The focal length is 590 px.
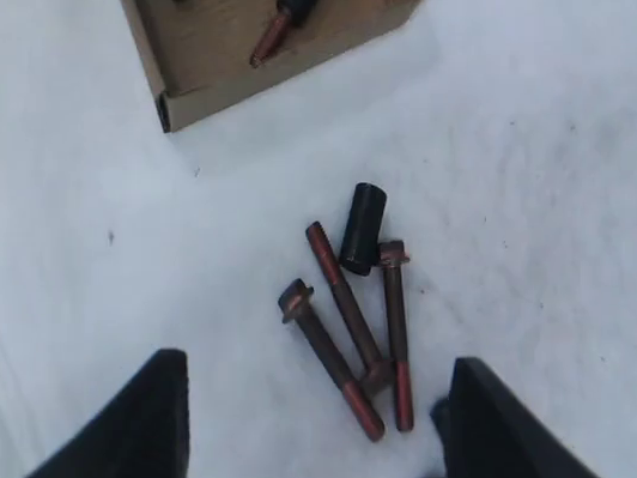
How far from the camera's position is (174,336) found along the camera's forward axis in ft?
0.880

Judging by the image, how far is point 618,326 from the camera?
0.308m

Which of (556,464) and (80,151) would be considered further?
(80,151)

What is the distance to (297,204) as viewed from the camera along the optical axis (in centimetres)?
28.5

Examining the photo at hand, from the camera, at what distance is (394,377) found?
27.8 centimetres

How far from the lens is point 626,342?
0.308m

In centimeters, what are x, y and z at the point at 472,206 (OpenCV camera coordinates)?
(7.8, -1.6, 29.9)

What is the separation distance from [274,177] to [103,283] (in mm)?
92

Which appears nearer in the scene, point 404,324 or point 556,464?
point 556,464

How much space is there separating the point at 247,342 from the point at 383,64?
0.503ft

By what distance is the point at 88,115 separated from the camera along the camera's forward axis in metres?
0.272

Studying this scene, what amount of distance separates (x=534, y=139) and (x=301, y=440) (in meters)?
0.190

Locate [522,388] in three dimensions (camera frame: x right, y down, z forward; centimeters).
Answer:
(10.0, 7.3, 29.5)

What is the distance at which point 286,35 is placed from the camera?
0.941ft

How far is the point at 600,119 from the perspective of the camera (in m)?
0.316

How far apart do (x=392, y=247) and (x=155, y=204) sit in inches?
4.42

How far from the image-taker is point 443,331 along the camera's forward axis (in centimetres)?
29.0

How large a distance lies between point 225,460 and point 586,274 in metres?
0.199

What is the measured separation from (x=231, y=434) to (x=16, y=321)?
0.345ft

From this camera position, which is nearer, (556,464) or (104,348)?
(556,464)

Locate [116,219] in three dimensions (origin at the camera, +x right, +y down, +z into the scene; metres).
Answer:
(-0.092, -0.009, 0.270)
